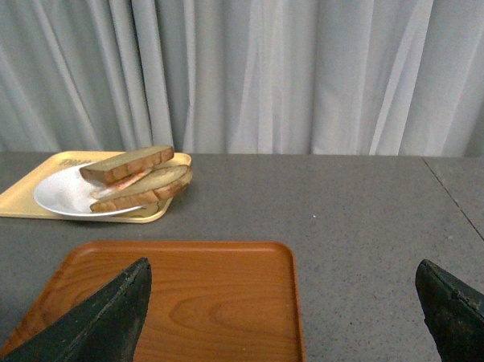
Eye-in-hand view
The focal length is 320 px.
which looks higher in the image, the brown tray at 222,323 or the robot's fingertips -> the robot's fingertips
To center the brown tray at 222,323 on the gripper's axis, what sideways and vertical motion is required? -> left 0.047 m, down 0.227 m
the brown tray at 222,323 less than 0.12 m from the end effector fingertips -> no
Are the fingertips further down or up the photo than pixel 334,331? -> up
